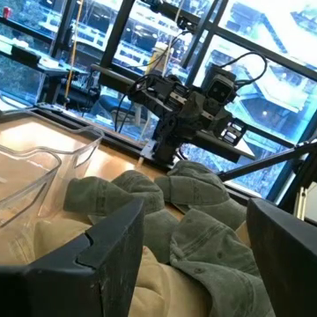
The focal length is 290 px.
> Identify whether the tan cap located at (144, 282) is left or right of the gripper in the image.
left
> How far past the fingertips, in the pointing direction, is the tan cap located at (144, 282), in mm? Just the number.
110
